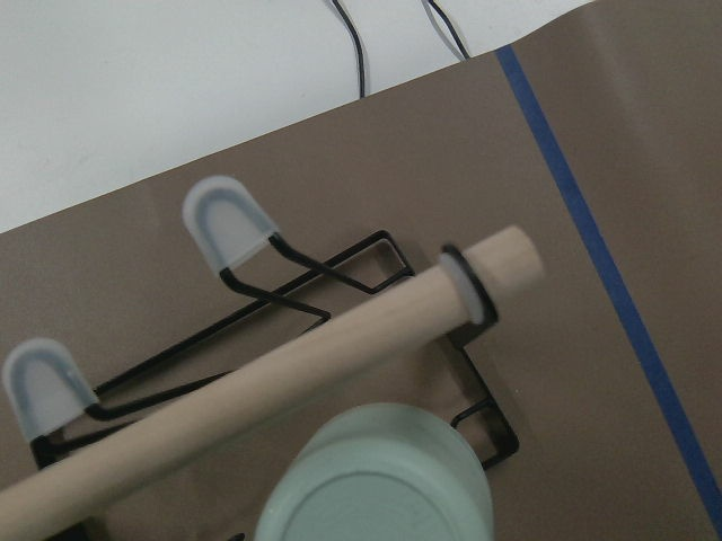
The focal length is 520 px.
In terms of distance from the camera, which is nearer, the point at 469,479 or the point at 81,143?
the point at 469,479

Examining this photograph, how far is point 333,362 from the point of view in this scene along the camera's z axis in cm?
11.0

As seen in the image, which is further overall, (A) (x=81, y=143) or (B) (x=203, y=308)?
(A) (x=81, y=143)

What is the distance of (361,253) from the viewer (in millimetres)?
302

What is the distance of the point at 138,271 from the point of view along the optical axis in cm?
31.9

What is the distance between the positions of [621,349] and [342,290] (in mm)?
152

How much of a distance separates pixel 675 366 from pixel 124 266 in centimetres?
31.5

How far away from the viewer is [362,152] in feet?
1.032

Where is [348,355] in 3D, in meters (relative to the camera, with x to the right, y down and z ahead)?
(-0.003, 0.017, 0.110)

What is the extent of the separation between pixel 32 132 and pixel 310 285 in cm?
34.1

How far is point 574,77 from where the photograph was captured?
30.4 centimetres

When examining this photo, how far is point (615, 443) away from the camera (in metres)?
0.266

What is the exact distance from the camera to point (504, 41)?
1.415 feet

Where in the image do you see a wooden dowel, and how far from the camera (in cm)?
[282,371], 11.0 cm

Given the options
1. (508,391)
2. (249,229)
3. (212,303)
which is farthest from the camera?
(212,303)

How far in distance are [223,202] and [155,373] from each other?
19.6 cm

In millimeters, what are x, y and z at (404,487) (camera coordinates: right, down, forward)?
(10, 50, 122)

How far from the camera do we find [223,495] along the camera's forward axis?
0.283m
